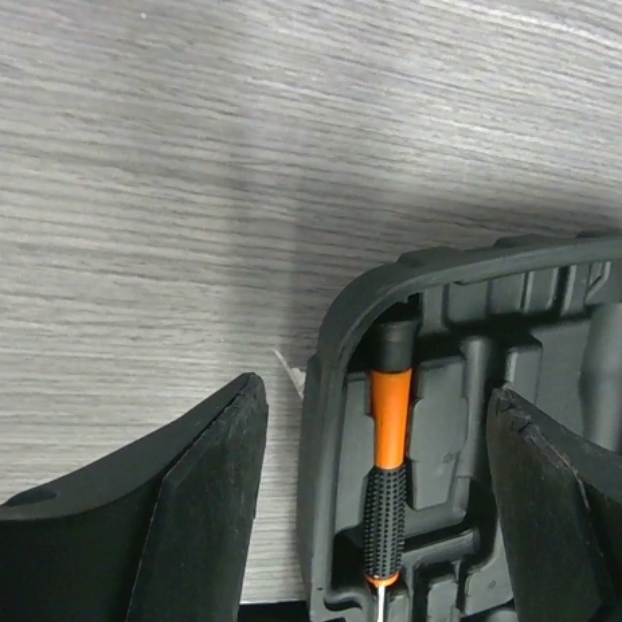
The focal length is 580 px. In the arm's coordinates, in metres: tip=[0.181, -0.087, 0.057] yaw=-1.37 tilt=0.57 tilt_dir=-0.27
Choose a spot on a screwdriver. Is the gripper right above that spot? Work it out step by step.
Screwdriver: at (394, 329)
Going straight down, the gripper lands at: (368, 382)
Offset right in the image ≈ 0.007 m
Offset up in the image ≈ 0.014 m
Image right, in the arm's axes = (cos(yaw), sin(yaw)) = (cos(-1.37), sin(-1.37)) = (0.199, -0.980)
Image up, in the arm's axes = (-sin(yaw), cos(yaw)) = (0.980, 0.199)
Move = offset right × image right + offset up × image up = 0.007 × (0.199, -0.980) + 0.014 × (0.980, 0.199) = (0.015, -0.004) m
New position = tip + move = (0.181, -0.087) + (0.015, -0.004) = (0.196, -0.091) m
Length of the move = √(0.015² + (-0.004)²) = 0.016 m
Lined up (within 0.02 m)? 0.016 < 0.02, so yes
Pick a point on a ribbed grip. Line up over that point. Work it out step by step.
Ribbed grip: at (386, 491)
Going straight down, the gripper lands at: (368, 382)
Offset right in the image ≈ 0.005 m
Offset up in the image ≈ -0.037 m
Image right, in the arm's axes = (cos(yaw), sin(yaw)) = (cos(-1.37), sin(-1.37)) = (0.199, -0.980)
Image up, in the arm's axes = (-sin(yaw), cos(yaw)) = (0.980, 0.199)
Move = offset right × image right + offset up × image up = 0.005 × (0.199, -0.980) + (-0.037) × (0.980, 0.199) = (-0.035, -0.012) m
New position = tip + move = (0.181, -0.087) + (-0.035, -0.012) = (0.146, -0.099) m
Length of the move = √((-0.035)² + (-0.012)²) = 0.037 m
Lined up before the move (within 0.02 m)? 0.037 ≥ 0.02, so no
